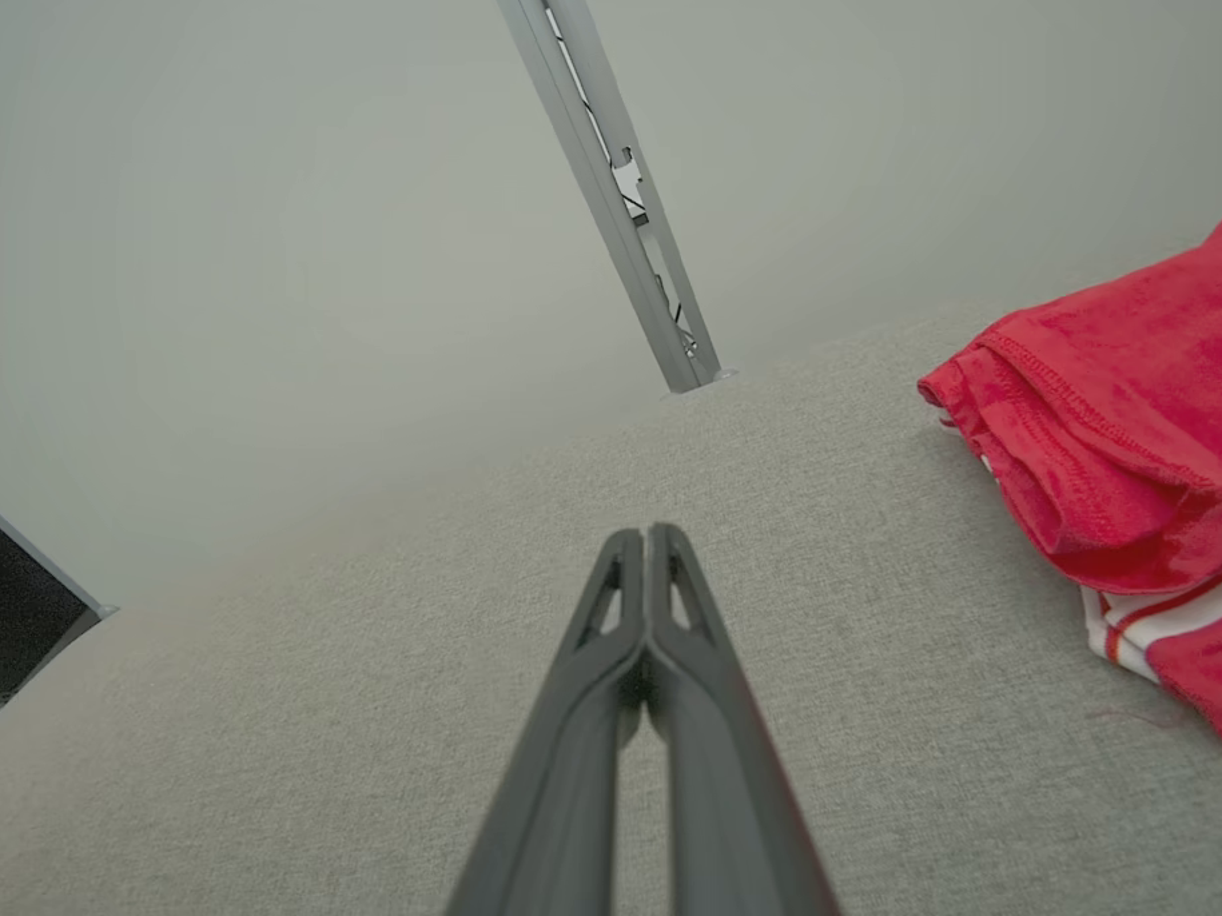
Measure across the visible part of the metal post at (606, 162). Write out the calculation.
Physical size ≈ 7.0 cm
Edge pixels: (576, 176), (639, 148)
Size in the image = sqrt((639 - 576)^2 + (176 - 148)^2) = 69 px
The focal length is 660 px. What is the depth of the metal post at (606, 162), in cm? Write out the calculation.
Distance from the camera = focal length * physical size / size in the image = 660 * 7.0 / 69 = 67.0 cm
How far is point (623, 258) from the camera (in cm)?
71.5
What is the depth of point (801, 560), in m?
0.280
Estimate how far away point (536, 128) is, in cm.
65.2
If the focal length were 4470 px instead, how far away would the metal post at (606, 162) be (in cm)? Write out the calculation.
Distance from the camera = focal length * physical size / size in the image = 4470 * 7.0 / 69 = 453.5 cm
